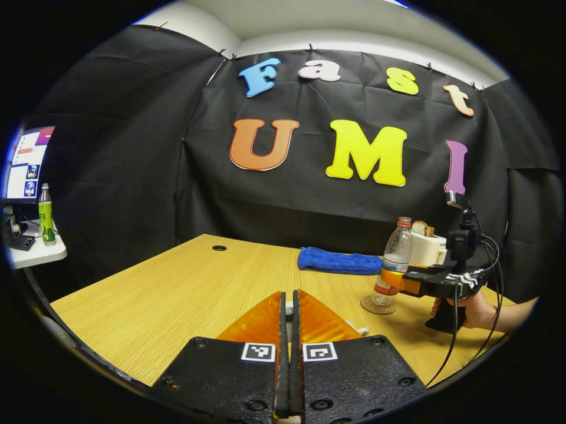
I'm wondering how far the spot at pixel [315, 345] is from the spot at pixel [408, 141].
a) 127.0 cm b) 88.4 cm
b
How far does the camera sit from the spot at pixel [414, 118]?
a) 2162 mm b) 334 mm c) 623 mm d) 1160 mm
c
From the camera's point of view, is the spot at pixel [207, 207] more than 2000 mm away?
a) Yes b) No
b
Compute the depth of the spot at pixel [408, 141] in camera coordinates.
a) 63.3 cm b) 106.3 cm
a
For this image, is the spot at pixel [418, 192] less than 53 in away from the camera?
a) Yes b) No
a
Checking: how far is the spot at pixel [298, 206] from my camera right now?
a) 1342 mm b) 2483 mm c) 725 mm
c
